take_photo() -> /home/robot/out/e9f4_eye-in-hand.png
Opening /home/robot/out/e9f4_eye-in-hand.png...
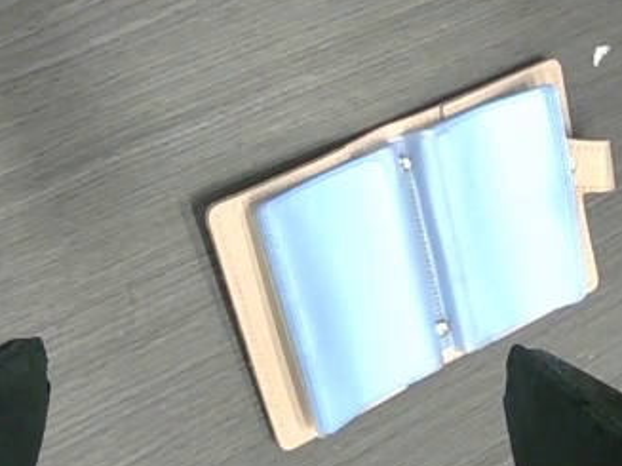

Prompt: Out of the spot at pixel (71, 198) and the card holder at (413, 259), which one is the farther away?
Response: the card holder at (413, 259)

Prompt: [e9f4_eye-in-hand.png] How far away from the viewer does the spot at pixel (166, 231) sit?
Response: approx. 279 mm

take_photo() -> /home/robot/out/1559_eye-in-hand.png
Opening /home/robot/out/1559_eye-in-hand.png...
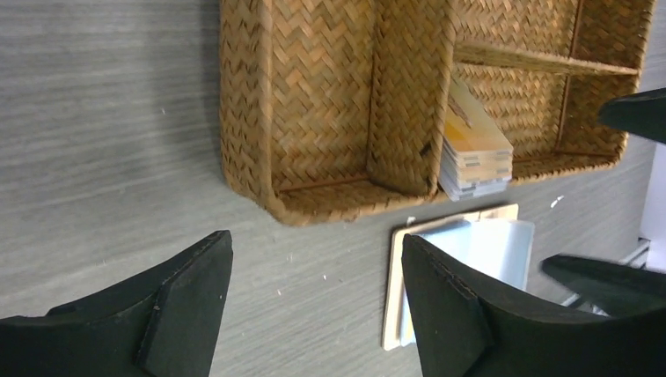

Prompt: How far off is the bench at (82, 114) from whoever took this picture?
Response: approx. 161 mm

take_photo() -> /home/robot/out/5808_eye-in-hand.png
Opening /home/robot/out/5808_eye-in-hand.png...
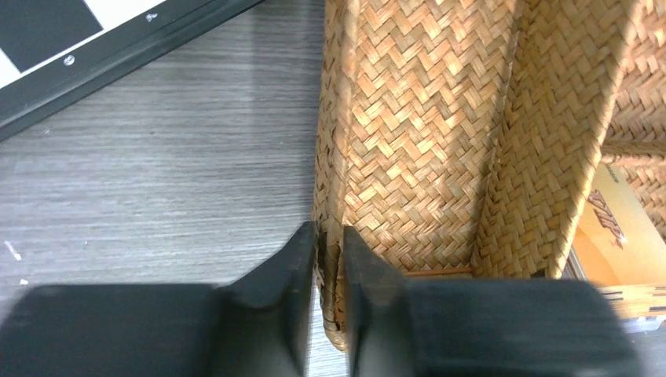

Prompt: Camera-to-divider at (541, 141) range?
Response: approx. 156 mm

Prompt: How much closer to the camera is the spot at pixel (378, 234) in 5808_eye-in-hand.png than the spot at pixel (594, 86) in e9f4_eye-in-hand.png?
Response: 158 mm

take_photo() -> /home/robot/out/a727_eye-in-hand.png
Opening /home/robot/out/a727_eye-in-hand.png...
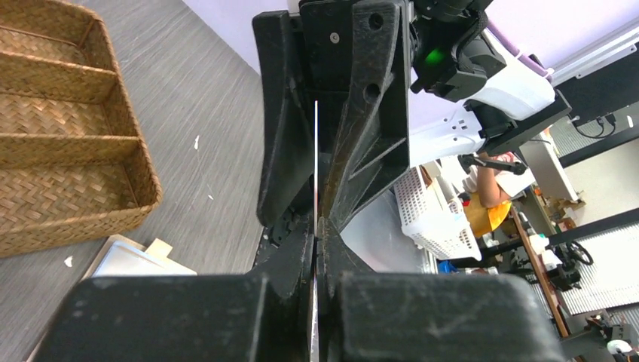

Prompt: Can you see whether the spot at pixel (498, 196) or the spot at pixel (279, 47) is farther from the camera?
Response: the spot at pixel (498, 196)

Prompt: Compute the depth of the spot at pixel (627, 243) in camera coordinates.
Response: approx. 3249 mm

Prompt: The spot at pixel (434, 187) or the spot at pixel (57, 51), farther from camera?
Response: the spot at pixel (434, 187)

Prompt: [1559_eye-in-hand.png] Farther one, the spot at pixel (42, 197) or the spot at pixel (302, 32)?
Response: the spot at pixel (302, 32)

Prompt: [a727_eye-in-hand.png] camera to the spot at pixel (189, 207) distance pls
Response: approx. 428 mm

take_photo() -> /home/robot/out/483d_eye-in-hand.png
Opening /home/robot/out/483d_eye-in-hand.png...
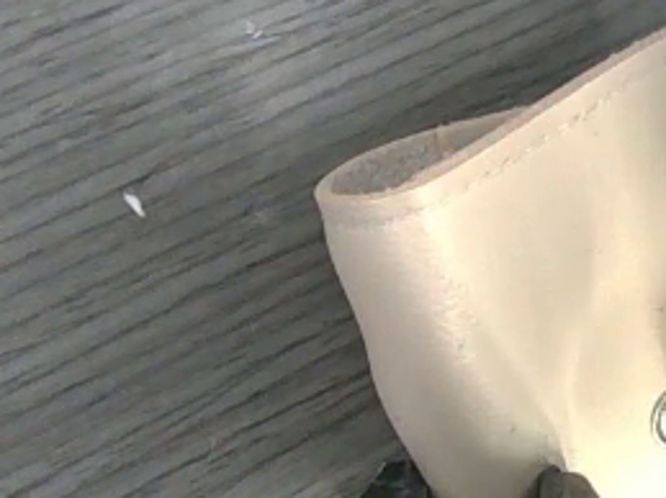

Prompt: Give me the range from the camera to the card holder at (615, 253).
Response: approx. 135 mm

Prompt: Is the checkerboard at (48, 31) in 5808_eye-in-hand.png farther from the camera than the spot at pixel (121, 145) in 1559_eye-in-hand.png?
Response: no

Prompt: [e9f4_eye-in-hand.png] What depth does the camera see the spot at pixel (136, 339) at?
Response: approx. 283 mm

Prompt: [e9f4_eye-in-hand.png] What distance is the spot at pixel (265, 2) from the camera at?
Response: approx. 278 mm

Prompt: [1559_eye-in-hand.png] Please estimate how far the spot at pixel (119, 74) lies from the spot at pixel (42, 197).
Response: approx. 63 mm

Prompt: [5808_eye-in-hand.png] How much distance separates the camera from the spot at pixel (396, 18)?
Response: approx. 158 mm

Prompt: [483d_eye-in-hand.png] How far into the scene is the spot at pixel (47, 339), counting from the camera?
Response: approx. 137 mm

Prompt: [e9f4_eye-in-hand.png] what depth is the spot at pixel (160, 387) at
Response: approx. 291 mm

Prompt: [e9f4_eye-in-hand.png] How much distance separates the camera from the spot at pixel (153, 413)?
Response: approx. 291 mm

